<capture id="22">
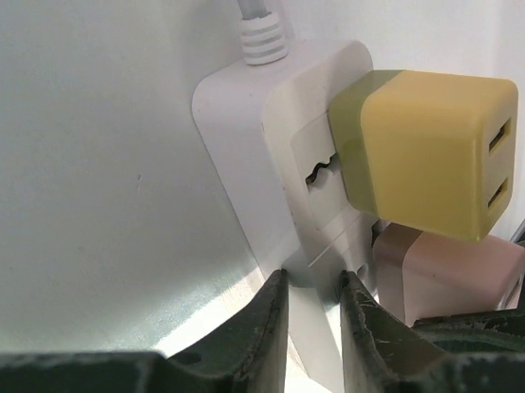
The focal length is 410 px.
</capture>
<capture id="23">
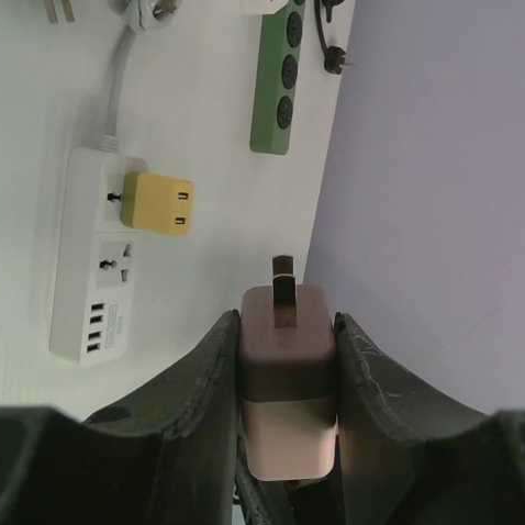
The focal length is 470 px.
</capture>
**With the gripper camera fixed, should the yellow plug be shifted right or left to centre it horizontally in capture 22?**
left

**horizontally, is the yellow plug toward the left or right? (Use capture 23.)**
left

